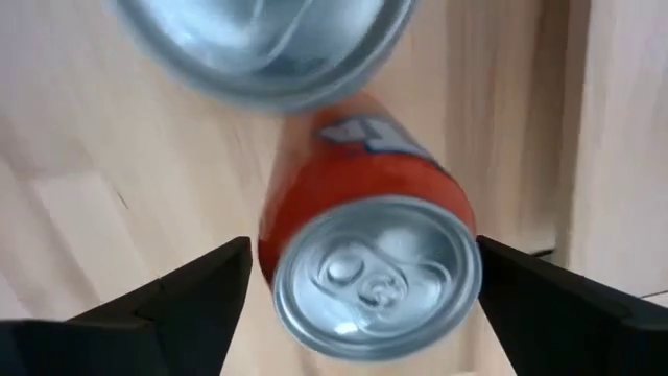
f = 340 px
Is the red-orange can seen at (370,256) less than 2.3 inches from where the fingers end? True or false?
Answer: true
